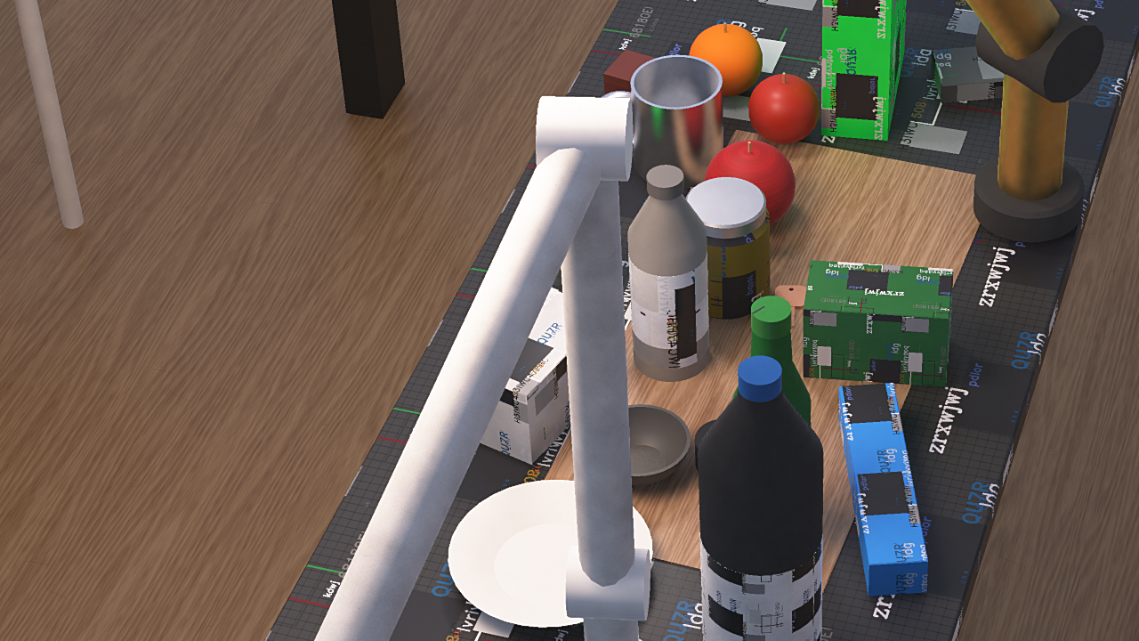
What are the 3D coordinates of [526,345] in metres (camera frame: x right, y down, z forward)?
(-0.035, 0.021, 2.284)

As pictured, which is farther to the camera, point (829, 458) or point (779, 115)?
point (779, 115)

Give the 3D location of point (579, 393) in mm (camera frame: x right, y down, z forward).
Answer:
(7, 50, 1885)

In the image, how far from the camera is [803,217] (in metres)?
2.51

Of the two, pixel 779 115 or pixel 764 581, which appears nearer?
pixel 764 581

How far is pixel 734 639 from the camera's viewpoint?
6.633 ft

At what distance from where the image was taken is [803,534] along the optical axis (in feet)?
6.42

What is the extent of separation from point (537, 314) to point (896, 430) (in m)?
0.60

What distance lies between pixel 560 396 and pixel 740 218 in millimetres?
221

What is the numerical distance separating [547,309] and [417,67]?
1698 mm

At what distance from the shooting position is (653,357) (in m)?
2.34

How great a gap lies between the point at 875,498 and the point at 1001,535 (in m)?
1.06

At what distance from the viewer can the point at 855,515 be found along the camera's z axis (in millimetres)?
2219

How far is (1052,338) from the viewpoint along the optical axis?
3462mm

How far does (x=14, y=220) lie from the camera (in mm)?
3748

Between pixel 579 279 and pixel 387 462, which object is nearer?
pixel 579 279

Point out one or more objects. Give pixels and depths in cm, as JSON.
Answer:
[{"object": "bottle", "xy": [668, 281], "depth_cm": 228.4}]

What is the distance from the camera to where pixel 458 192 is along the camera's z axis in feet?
12.28
